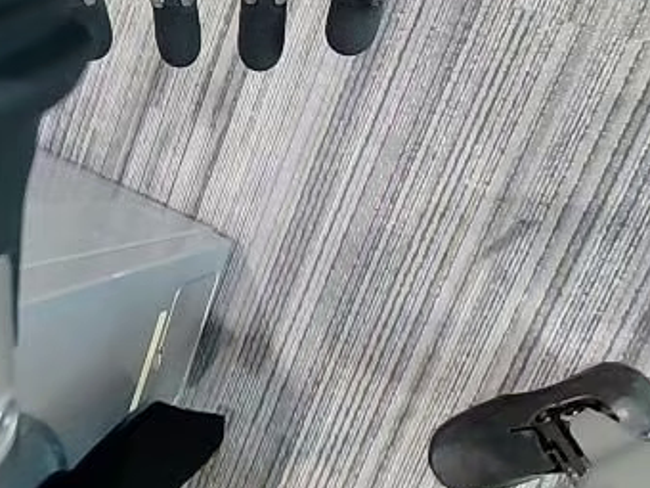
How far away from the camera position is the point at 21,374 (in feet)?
1.031

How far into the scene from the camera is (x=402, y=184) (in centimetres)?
56.3

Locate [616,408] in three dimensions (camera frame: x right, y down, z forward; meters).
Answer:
(0.215, 0.123, 0.524)

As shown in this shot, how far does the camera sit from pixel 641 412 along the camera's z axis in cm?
52.9

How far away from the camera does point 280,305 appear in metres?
0.596

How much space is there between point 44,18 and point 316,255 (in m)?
0.529

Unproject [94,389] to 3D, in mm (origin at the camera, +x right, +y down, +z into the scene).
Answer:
(-159, 101, 401)

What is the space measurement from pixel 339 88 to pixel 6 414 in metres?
0.515

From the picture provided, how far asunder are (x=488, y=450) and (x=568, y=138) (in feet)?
0.871

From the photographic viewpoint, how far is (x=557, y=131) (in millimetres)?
535

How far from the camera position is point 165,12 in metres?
0.157

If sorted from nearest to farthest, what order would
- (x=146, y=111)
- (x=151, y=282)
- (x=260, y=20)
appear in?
(x=260, y=20), (x=151, y=282), (x=146, y=111)

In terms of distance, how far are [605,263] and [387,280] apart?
0.552 ft

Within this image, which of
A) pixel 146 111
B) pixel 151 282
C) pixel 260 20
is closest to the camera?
pixel 260 20

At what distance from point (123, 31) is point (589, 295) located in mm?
499

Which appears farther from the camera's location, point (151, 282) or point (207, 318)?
point (207, 318)

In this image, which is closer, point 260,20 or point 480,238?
point 260,20

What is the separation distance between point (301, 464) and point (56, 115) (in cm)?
44.7

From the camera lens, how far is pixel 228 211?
0.595 m

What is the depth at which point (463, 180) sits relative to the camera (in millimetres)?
553

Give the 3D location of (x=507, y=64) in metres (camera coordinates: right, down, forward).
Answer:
(0.148, -0.151, 0.537)

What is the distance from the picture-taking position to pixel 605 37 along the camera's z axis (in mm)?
522

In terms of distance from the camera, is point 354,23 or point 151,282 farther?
point 151,282
